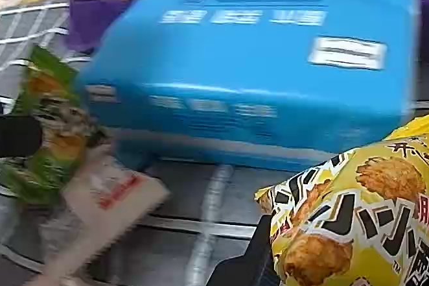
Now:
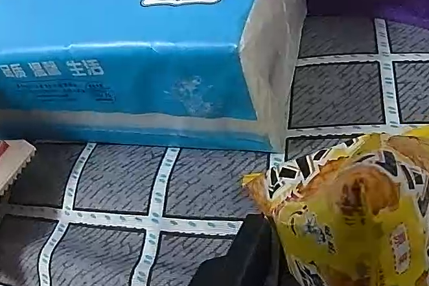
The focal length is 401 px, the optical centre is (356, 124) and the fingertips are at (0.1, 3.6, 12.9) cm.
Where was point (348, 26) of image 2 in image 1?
out of view
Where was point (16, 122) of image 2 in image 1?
[144, 140]
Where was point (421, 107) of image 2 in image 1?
out of view
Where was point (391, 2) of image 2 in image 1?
out of view
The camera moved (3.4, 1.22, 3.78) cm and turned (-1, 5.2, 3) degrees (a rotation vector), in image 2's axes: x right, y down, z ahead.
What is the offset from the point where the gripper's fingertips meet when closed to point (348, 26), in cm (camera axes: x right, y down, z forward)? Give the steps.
Match in image 1: out of view, so can't triangulate
Estimated depth ≈ 18.8 cm
Right of the camera = (x − centre x) × depth ÷ focal length = (348 − 356) × 18.8 ÷ 401 = -0.4 cm
Down from the camera = (y − centre y) × depth ÷ focal length = (26 − 124) × 18.8 ÷ 401 = -4.6 cm
Offset = (right, down, depth) − fingertips = (-0.4, -4.6, 18.8) − (0.1, 3.6, 12.9) = (-0.5, -8.2, 5.9) cm
Is that point where the fingertips would close? no
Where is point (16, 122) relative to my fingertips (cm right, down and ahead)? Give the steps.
Match in image 1: (144, 140)
Lens distortion: too large to triangulate
Estimated depth ≈ 13.4 cm
Right of the camera ≈ -15.6 cm
Down from the camera ≈ -0.1 cm
Offset = (right, down, depth) − fingertips = (-15.6, -0.1, 13.4) − (0.1, 3.6, 12.9) = (-15.7, -3.7, 0.5) cm
Is that point where the fingertips would close? no
